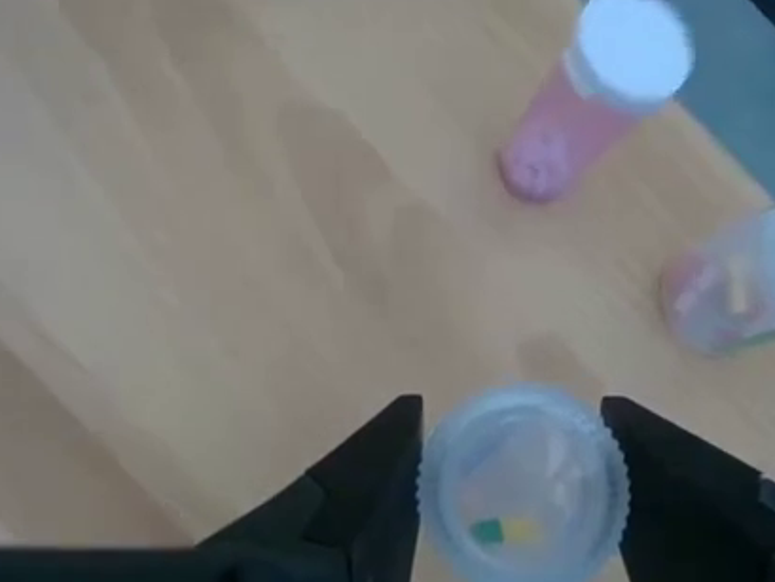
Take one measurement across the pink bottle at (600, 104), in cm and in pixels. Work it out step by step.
Actual size ~ 2.3 cm
Edges: (549, 74), (634, 124)
Size in the image = sqrt((634 - 549)**2 + (124 - 74)**2) = 99 px
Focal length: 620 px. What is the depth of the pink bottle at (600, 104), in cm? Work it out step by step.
Distance = focal length * actual size / size in the image = 620 * 2.3 / 99 = 14.4 cm
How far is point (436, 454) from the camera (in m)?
0.093
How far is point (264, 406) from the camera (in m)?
0.160
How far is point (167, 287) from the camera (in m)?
0.160
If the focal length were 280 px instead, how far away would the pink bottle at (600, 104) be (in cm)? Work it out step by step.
Distance = focal length * actual size / size in the image = 280 * 2.3 / 99 = 6.5 cm
